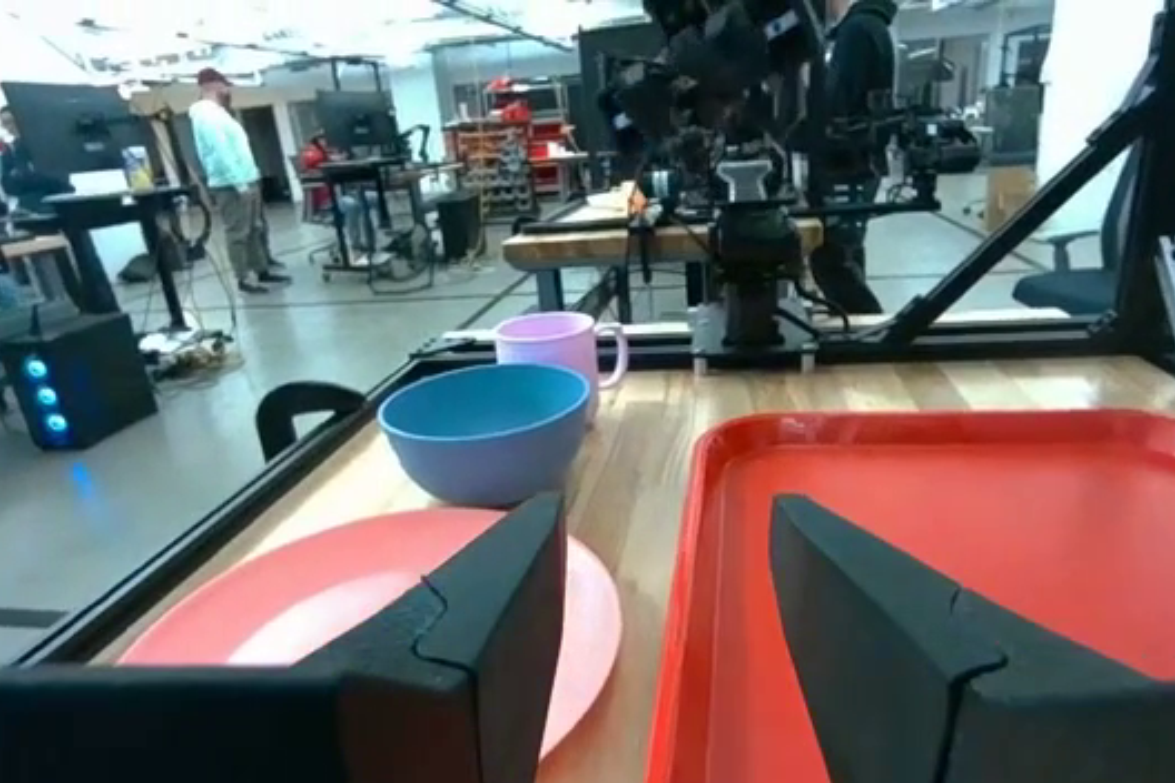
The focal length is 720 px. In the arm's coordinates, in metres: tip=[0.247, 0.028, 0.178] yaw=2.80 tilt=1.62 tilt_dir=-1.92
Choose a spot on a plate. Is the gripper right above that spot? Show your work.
Plate: pixel (292, 597)
Going straight down, the gripper lands: below the image
Gap right in the image ≈ -0.219 m
Gap up in the image ≈ 0.276 m
Image right, in the arm's axes = (cos(yaw), sin(yaw)) = (cos(2.80), sin(2.80)) = (-0.942, 0.335)
Image up, in the arm's axes = (-sin(yaw), cos(yaw)) = (-0.335, -0.942)
Move = gap right × image right + gap up × image up = -0.219 × (-0.942, 0.335) + 0.276 × (-0.335, -0.942) = (0.114, -0.333) m
Target = tip + move = (0.247, 0.028) + (0.114, -0.333) = (0.361, -0.305) m
Distance to move = √(0.114² + (-0.333)²) = 0.352 m
Lined up (within 0.02 m)? 0.352 ≥ 0.02, so no
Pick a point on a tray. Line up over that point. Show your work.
Tray: pixel (1109, 519)
Going straight down, the gripper lands: below the image
Gap right in the image ≈ 0.271 m
Gap up in the image ≈ 0.291 m
Image right, in the arm's axes = (cos(yaw), sin(yaw)) = (cos(2.80), sin(2.80)) = (-0.942, 0.335)
Image up, in the arm's axes = (-sin(yaw), cos(yaw)) = (-0.335, -0.942)
Move = gap right × image right + gap up × image up = 0.271 × (-0.942, 0.335) + 0.291 × (-0.335, -0.942) = (-0.353, -0.183) m
Target = tip + move = (0.247, 0.028) + (-0.353, -0.183) = (-0.106, -0.155) m
Distance to move = √((-0.353)² + (-0.183)²) = 0.398 m
Lined up to begin with (within 0.02 m)? 0.398 ≥ 0.02, so no
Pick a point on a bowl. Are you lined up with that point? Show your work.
Bowl: pixel (497, 457)
Going straight down, the gripper lands: below the image
Gap right in the image ≈ -0.098 m
Gap up in the image ≈ 0.341 m
Image right, in the arm's axes = (cos(yaw), sin(yaw)) = (cos(2.80), sin(2.80)) = (-0.942, 0.335)
Image up, in the arm's axes = (-sin(yaw), cos(yaw)) = (-0.335, -0.942)
Move = gap right × image right + gap up × image up = -0.098 × (-0.942, 0.335) + 0.341 × (-0.335, -0.942) = (-0.022, -0.354) m
Target = tip + move = (0.247, 0.028) + (-0.022, -0.354) = (0.225, -0.326) m
Distance to move = √((-0.022)² + (-0.354)²) = 0.355 m
Lined up (within 0.02 m)? 0.355 ≥ 0.02, so no
